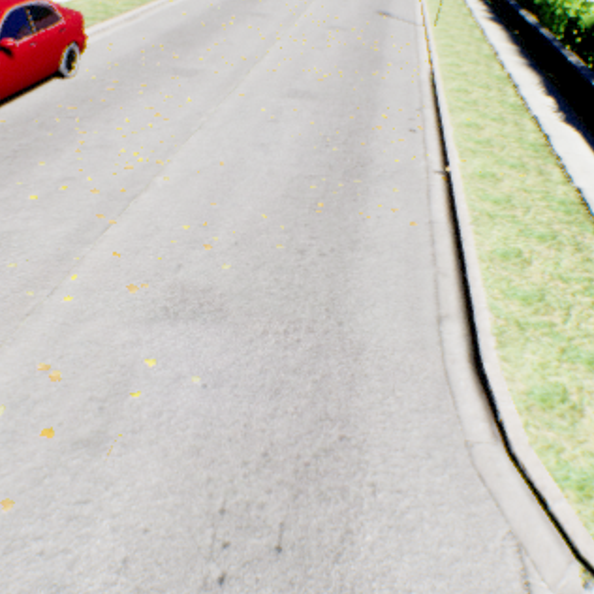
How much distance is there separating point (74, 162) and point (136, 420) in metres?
5.05

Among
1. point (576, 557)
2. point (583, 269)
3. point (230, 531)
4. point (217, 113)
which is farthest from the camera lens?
point (217, 113)

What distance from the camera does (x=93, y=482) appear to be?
4415 mm

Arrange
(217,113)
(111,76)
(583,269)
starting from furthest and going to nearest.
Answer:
(111,76) > (217,113) > (583,269)

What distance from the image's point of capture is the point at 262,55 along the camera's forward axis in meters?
15.1

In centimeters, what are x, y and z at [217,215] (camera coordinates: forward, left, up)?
(792, 110, 112)

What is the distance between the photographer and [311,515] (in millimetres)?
4560

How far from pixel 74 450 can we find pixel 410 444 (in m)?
2.74

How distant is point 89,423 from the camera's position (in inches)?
190

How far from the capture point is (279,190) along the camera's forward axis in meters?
8.82

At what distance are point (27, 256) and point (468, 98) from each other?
11.2 m

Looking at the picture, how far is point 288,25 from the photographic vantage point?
1869cm

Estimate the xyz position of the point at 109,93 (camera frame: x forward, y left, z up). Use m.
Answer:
(11.13, 3.68, 4.00)

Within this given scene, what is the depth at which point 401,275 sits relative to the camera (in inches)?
295

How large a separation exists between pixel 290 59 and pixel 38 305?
11.5 metres

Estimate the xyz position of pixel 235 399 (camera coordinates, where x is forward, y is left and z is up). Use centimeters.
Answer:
(535, 56, -87)

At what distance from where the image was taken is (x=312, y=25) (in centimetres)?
1923

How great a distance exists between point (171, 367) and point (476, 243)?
184 inches

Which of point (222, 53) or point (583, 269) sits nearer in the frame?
point (583, 269)

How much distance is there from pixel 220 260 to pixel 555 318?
3.84m

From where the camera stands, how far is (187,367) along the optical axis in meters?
5.54

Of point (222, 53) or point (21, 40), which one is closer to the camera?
point (21, 40)

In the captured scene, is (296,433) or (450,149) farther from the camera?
(450,149)
